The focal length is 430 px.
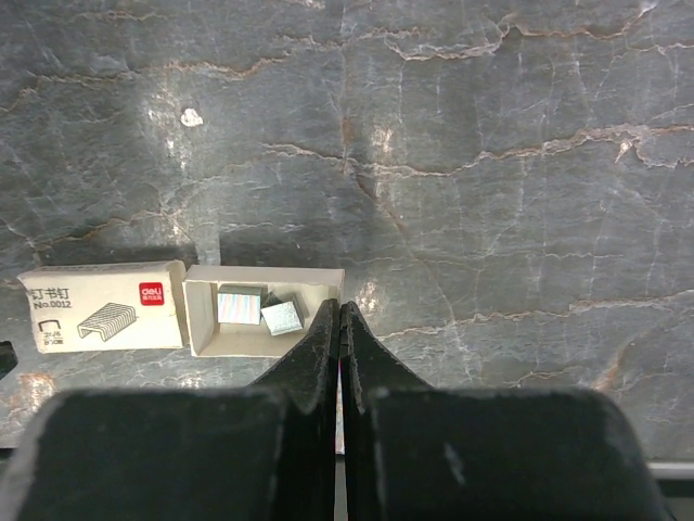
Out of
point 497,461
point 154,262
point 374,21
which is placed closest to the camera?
point 497,461

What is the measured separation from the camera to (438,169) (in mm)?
157

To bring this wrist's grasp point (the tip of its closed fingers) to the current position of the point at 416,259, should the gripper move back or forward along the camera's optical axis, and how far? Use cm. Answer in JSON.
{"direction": "forward", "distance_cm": 2.0}

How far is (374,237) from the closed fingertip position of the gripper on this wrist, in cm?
3.4

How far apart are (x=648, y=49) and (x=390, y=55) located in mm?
90

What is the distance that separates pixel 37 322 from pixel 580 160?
209 mm

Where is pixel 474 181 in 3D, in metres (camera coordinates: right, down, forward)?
(0.049, -0.030, 0.160)

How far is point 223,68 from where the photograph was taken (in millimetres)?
141

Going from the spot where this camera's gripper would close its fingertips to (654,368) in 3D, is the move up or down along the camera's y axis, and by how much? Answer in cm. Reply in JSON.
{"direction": "down", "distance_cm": 3.2}

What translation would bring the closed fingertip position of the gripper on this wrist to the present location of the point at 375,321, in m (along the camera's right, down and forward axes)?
(0.015, 0.008, 0.030)

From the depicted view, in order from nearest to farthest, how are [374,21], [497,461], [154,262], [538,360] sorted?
[497,461] → [374,21] → [154,262] → [538,360]

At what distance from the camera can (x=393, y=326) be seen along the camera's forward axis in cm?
18.0

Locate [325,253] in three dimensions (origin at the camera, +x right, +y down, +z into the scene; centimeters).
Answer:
(-0.8, -0.3, 16.7)

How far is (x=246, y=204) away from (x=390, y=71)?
69 mm

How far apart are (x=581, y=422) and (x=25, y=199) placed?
0.18 m

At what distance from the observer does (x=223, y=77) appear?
0.14 m

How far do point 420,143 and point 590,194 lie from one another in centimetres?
7.1

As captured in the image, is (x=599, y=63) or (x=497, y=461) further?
(x=599, y=63)

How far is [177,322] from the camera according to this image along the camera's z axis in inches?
6.07

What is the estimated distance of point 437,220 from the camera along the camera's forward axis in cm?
16.4

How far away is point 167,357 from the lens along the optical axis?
7.09 inches

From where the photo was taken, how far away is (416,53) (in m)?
0.14

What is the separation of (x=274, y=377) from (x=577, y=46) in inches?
5.80

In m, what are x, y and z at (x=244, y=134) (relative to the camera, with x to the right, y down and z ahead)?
(-0.035, -0.045, 0.149)

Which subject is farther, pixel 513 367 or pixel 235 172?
pixel 513 367

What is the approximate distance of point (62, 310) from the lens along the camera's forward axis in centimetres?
15.1
